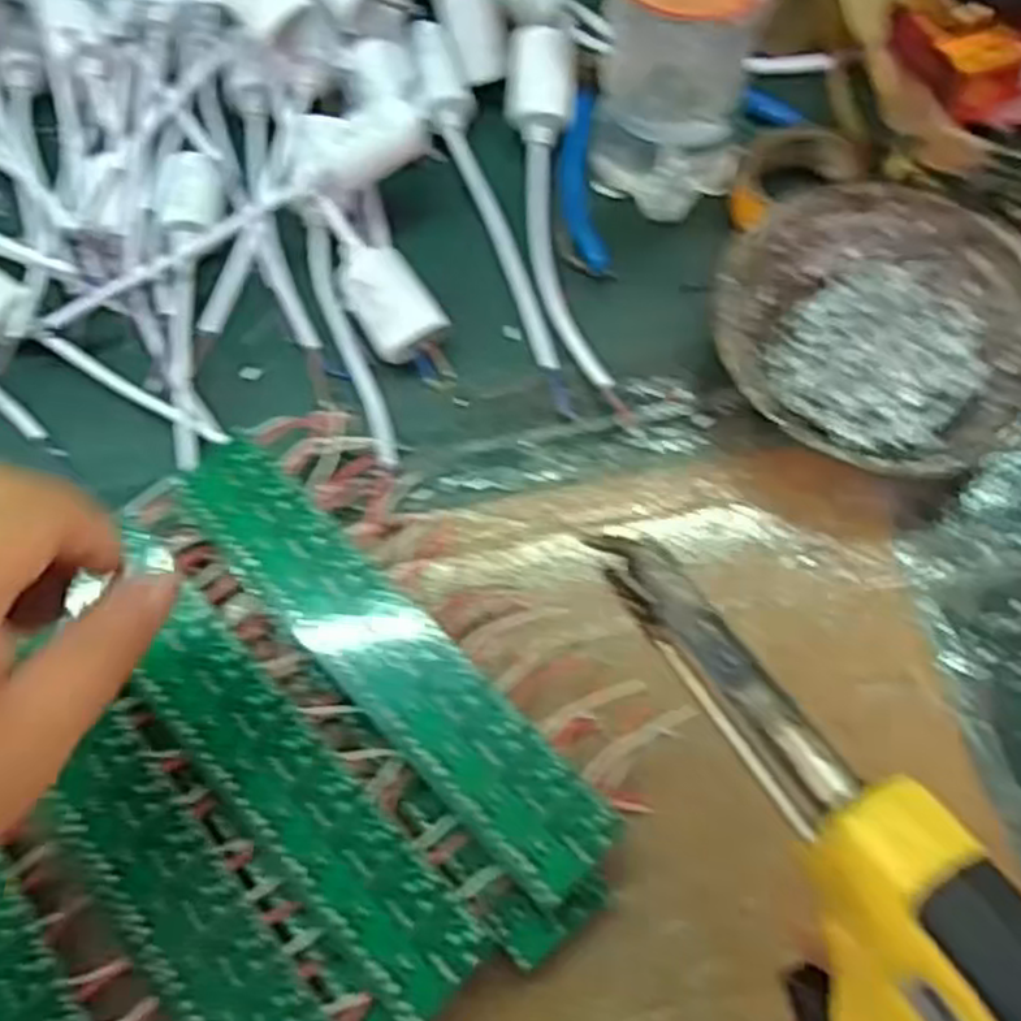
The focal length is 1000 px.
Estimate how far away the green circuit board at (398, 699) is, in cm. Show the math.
Edges: (205, 455), (598, 884)
True span ≈ 20.6 cm
Span in pixels = sqrt((598 - 205)^2 + (884 - 455)^2) = 582 px
Depth = focal length * true span / span in pixels = 1000 * 20.6 / 582 = 35.4 cm
